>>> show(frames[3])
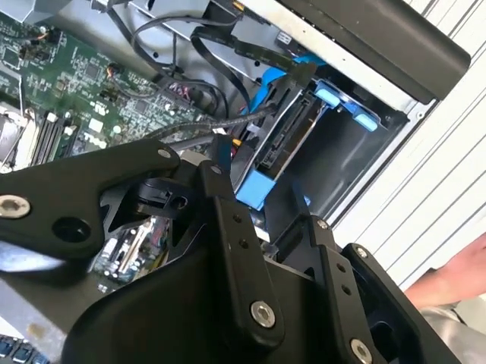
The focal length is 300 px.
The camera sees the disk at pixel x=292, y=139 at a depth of 21 cm.
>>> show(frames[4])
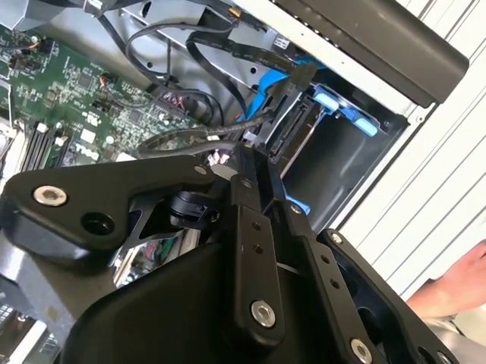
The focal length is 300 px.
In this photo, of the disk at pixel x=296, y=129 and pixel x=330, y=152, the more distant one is pixel x=330, y=152.
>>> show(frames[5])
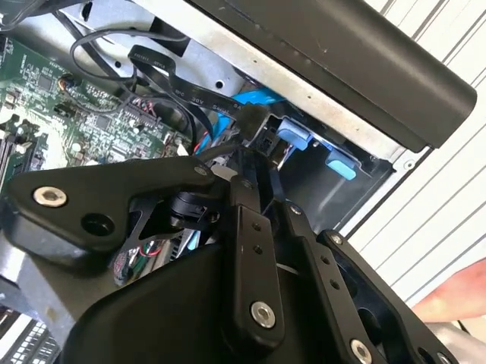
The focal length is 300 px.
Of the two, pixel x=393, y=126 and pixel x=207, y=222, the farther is pixel x=393, y=126.
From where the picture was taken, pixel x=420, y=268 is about 39 cm away.
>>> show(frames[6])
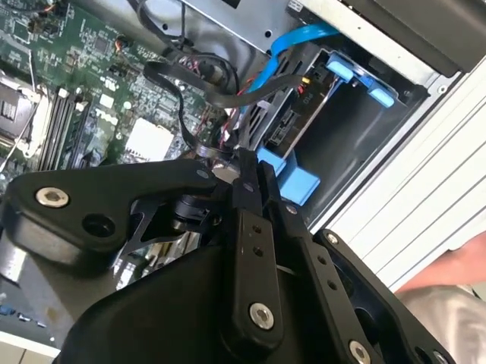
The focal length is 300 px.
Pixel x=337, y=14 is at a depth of 15 cm.
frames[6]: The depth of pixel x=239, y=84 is 33 cm.
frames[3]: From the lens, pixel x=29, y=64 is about 31 cm away.
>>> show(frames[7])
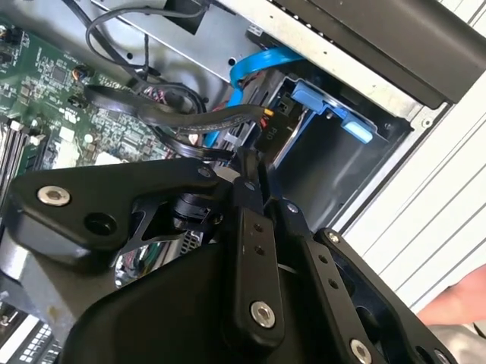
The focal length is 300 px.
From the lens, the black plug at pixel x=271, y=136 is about 16 cm away.
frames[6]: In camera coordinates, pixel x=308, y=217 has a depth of 24 cm.
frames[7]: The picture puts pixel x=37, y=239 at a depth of 7 cm.
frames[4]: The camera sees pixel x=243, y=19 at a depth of 21 cm.
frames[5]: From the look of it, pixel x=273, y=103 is 15 cm from the camera.
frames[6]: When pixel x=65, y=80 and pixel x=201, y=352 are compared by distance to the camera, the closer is pixel x=201, y=352.
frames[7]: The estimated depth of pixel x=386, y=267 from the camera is 38 cm.
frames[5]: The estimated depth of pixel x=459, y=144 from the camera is 31 cm.
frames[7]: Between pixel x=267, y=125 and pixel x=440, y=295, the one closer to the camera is pixel x=267, y=125.
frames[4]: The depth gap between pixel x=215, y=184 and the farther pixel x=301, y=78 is 4 cm.
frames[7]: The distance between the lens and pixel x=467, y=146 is 31 cm.
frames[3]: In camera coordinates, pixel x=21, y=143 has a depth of 34 cm.
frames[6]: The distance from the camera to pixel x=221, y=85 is 33 cm.
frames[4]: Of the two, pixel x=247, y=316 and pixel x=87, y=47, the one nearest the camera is pixel x=247, y=316.
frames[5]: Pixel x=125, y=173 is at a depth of 9 cm.
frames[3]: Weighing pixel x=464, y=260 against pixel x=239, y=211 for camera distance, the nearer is pixel x=239, y=211.
